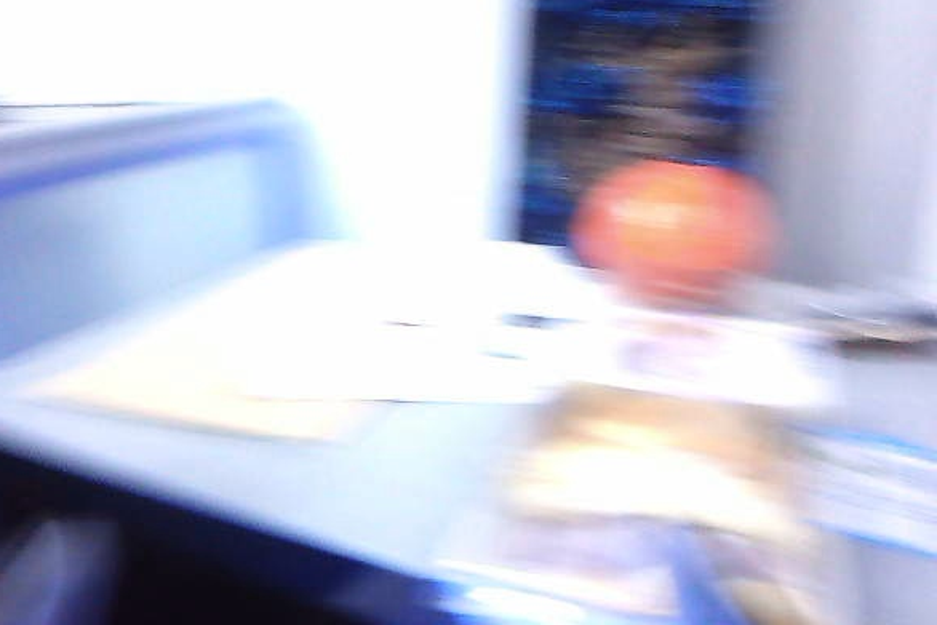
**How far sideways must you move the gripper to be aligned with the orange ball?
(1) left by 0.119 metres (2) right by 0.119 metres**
2

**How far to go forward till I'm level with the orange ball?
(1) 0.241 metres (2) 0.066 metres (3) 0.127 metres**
1

